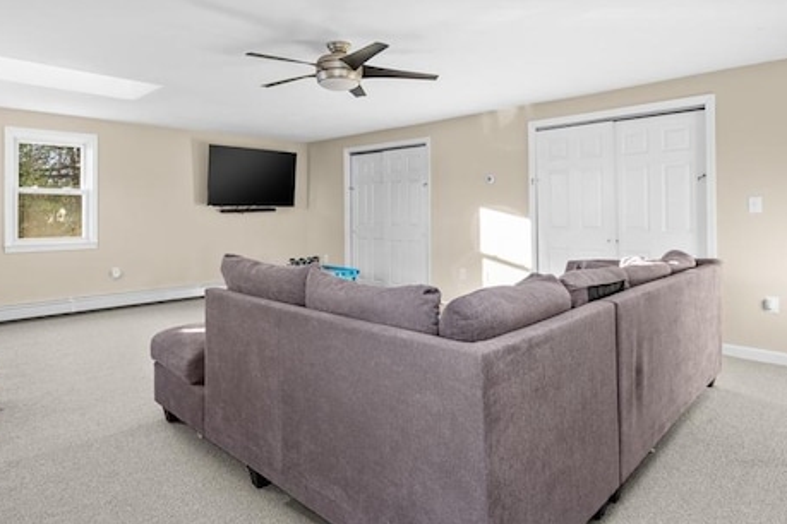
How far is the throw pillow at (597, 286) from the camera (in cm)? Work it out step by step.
Edges: (567, 290), (624, 272)
Real size: about 24.9 cm
Apparent size = sqrt((624 - 567)^2 + (290 - 272)^2) = 60 px
Focal length: about 510 px
Depth = focal length * real size / apparent size = 510 * 24.9 / 60 = 211.7 cm
